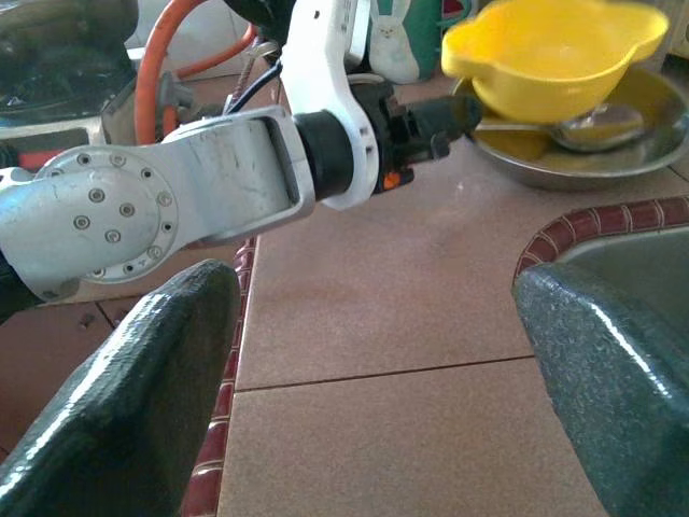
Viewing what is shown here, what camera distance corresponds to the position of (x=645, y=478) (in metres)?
0.062

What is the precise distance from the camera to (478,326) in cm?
21.3

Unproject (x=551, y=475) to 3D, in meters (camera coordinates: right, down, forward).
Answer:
(0.076, 0.082, 0.158)

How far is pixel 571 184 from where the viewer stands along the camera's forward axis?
274 millimetres

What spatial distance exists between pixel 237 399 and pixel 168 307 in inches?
5.51

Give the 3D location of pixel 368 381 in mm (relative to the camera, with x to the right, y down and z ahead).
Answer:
(10, 59, 197)

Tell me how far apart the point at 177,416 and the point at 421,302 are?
0.176 m

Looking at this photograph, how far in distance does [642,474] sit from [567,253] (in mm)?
218

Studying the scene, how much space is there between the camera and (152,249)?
17.9cm

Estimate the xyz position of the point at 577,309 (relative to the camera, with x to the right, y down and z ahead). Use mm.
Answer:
(41, 10, 76)

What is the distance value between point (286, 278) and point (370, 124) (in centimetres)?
10.0

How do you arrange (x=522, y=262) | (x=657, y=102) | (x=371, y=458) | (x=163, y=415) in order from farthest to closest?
(x=657, y=102)
(x=522, y=262)
(x=371, y=458)
(x=163, y=415)

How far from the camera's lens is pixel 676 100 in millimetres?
288

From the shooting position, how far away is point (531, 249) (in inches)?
9.84

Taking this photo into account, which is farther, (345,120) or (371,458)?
(345,120)

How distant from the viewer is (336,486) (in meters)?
0.165

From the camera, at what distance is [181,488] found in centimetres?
6.9

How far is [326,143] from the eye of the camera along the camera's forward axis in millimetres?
211

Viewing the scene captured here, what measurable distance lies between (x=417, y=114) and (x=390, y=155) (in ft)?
0.086

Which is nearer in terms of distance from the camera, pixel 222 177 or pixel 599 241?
pixel 222 177

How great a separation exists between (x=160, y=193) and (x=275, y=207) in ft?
0.167

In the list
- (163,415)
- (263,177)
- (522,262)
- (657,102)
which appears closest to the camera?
(163,415)

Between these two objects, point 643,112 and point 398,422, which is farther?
point 643,112
